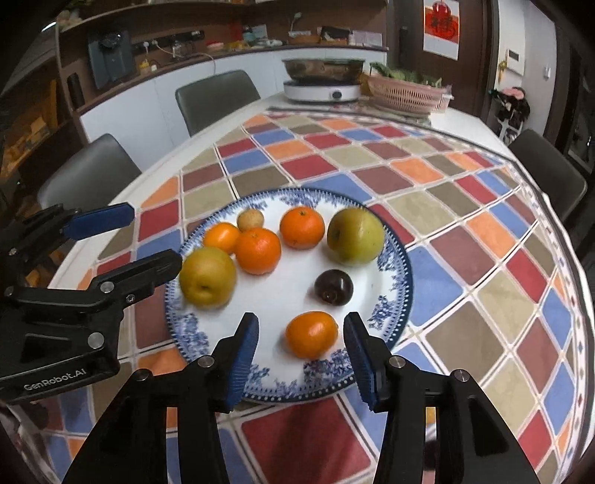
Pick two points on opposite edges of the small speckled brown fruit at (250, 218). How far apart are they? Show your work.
Physical size ≈ 2.7 cm
Edges: (236, 222), (263, 216)
Size in the image = √((263 − 236)² + (222 − 216)²) = 28 px
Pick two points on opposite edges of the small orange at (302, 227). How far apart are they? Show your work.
Physical size ≈ 3.8 cm
Edges: (302, 206), (302, 249)
Size in the image = 249 − 206 = 43 px
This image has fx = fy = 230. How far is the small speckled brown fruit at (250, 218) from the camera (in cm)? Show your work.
Distance = focal length × physical size ÷ size in the image = 230 × 2.7 ÷ 28 = 22.2 cm
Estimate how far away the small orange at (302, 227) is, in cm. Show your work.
Distance = focal length × physical size ÷ size in the image = 230 × 3.8 ÷ 43 = 20.3 cm
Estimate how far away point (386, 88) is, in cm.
44.6
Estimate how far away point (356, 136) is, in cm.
39.0
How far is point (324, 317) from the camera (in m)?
0.146
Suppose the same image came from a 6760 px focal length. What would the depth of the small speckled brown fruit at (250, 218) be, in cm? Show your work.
Distance = focal length × physical size ÷ size in the image = 6760 × 2.7 ÷ 28 = 651.9 cm
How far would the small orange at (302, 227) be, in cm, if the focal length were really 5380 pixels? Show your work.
Distance = focal length × physical size ÷ size in the image = 5380 × 3.8 ÷ 43 = 475.4 cm
